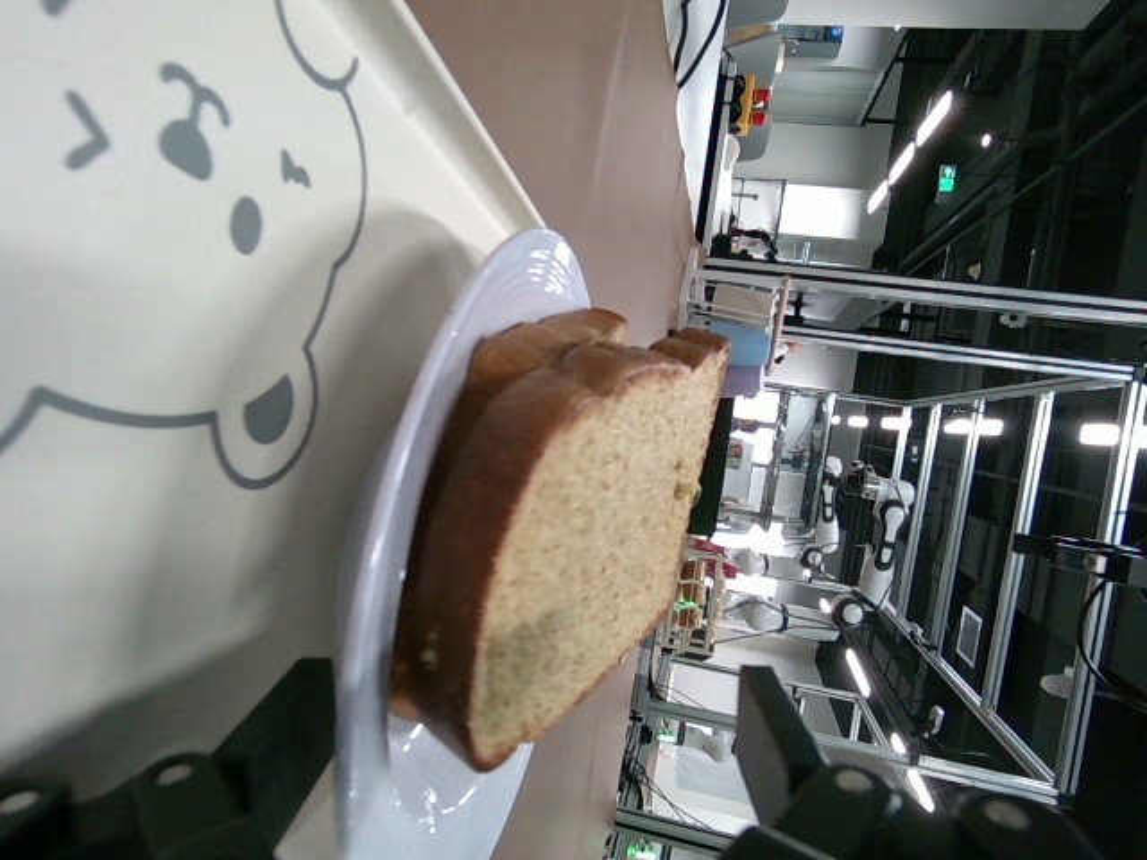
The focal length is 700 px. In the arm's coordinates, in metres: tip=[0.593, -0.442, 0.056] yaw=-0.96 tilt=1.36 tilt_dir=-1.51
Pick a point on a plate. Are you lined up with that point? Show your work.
Plate: at (404, 538)
Going straight down, the gripper lands at: (501, 693)
Error right in the image ≈ 0.001 m
Error up in the image ≈ 0.047 m
Image right, in the arm's axes = (cos(yaw), sin(yaw)) = (cos(-0.96), sin(-0.96)) = (0.574, -0.819)
Image up, in the arm's axes = (-sin(yaw), cos(yaw)) = (0.819, 0.574)
Move = error right · image right + error up · image up = 0.001 · (0.574, -0.819) + 0.047 · (0.819, 0.574) = (0.039, 0.026) m
New position = tip + move = (0.593, -0.442) + (0.039, 0.026) = (0.632, -0.416) m
Distance to move = √(0.039² + 0.026²) = 0.047 m
Lined up (within 0.02 m)? 0.047 ≥ 0.02, so no
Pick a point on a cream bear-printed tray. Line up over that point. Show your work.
Cream bear-printed tray: at (144, 359)
Going straight down, the gripper lands at: (501, 693)
Error right in the image ≈ -0.010 m
Error up in the image ≈ 0.090 m
Image right, in the arm's axes = (cos(yaw), sin(yaw)) = (cos(-0.96), sin(-0.96)) = (0.574, -0.819)
Image up, in the arm's axes = (-sin(yaw), cos(yaw)) = (0.819, 0.574)
Move = error right · image right + error up · image up = -0.010 · (0.574, -0.819) + 0.090 · (0.819, 0.574) = (0.068, 0.060) m
New position = tip + move = (0.593, -0.442) + (0.068, 0.060) = (0.661, -0.382) m
Distance to move = √(0.068² + 0.060²) = 0.091 m
Already lined up (within 0.02 m)? 0.091 ≥ 0.02, so no
